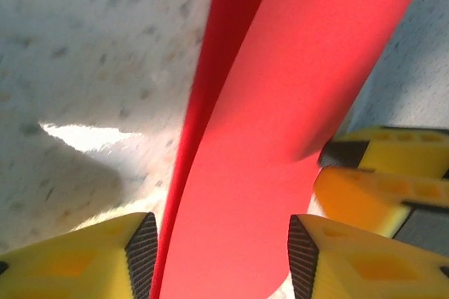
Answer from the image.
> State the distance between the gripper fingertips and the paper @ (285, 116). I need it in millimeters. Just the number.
55
